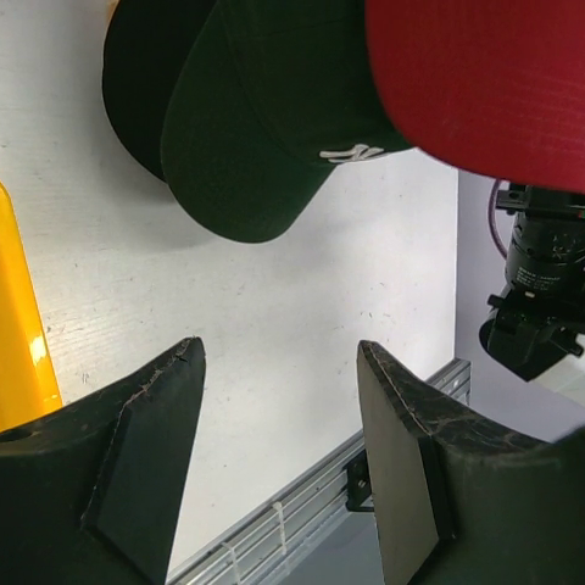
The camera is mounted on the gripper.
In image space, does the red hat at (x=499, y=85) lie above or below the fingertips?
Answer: In the image, the red hat at (x=499, y=85) is above the fingertips.
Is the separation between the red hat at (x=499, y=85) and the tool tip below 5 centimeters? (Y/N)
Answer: N
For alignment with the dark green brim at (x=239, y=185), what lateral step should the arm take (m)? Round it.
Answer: Close to 0.03 meters left.
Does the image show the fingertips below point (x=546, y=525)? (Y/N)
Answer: N.
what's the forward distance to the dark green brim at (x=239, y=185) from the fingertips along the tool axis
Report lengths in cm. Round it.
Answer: Looks like 15 centimeters.
